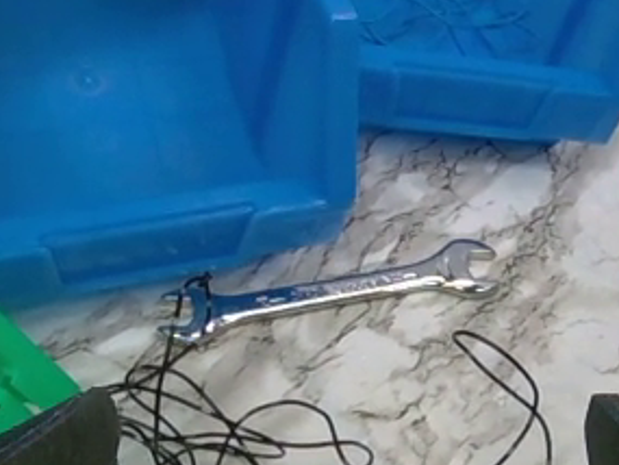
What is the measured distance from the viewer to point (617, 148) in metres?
0.44

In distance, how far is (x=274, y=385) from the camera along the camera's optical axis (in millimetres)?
330

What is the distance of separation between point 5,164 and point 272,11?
4.93 inches

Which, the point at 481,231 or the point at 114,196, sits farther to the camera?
the point at 481,231

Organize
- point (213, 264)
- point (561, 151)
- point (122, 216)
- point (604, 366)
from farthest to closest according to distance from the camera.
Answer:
point (561, 151) → point (604, 366) → point (213, 264) → point (122, 216)

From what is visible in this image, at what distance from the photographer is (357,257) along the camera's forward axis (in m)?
0.37

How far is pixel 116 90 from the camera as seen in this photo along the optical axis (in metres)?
0.40

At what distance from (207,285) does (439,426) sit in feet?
0.36

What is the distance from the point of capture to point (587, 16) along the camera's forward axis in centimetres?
41.2

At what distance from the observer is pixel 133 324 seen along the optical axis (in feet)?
1.11

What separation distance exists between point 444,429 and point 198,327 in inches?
4.11

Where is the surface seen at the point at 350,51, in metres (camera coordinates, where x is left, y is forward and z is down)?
(-0.015, 0.296, -0.061)

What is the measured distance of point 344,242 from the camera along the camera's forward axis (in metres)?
0.38

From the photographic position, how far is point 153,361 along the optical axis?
0.33 meters

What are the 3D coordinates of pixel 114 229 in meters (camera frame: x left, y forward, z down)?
(0.066, 0.299, 0.000)

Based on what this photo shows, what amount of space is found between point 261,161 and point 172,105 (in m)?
0.05

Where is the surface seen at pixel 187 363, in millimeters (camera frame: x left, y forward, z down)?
(46, 330, 51)

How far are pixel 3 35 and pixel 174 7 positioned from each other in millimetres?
80

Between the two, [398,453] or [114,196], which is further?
[114,196]

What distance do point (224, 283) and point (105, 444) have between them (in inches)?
8.27

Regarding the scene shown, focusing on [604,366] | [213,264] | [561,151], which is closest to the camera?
[213,264]

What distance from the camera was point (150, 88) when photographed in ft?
1.31

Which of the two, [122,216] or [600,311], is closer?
[122,216]
